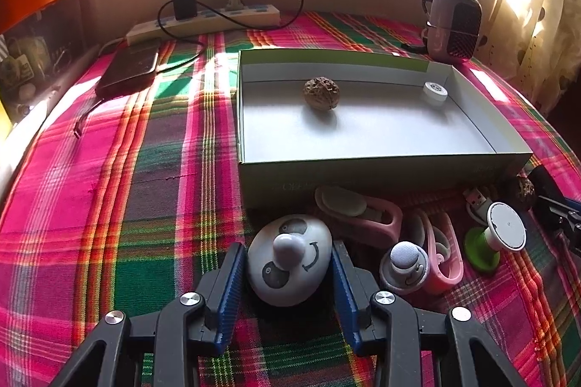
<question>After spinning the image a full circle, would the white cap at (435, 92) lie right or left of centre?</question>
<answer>Right.</answer>
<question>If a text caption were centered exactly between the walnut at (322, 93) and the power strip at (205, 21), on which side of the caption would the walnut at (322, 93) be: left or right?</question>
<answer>Right.</answer>
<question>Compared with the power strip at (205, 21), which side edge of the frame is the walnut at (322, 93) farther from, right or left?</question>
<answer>Left.</answer>
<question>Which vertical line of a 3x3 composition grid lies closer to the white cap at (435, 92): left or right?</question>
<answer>Right.</answer>
